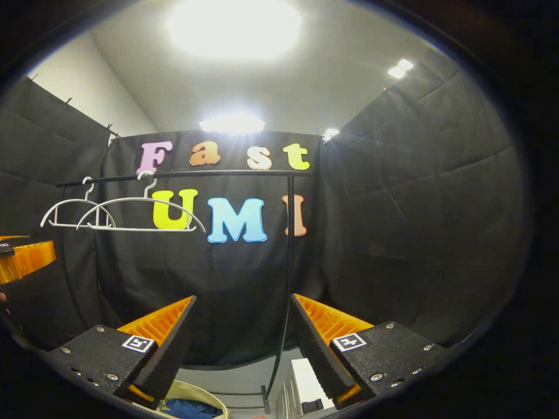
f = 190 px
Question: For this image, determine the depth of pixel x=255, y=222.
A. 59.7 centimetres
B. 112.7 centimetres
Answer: B. 112.7 centimetres

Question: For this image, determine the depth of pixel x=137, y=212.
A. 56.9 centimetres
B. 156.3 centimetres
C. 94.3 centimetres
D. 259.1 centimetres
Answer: C. 94.3 centimetres

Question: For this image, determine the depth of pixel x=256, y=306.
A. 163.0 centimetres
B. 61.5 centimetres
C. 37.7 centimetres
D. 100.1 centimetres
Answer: D. 100.1 centimetres

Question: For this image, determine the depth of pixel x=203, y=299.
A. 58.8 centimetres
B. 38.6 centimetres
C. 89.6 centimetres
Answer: C. 89.6 centimetres

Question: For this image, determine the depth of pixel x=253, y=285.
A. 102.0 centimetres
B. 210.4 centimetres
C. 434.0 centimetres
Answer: A. 102.0 centimetres

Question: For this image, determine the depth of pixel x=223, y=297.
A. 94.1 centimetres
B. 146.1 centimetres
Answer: A. 94.1 centimetres

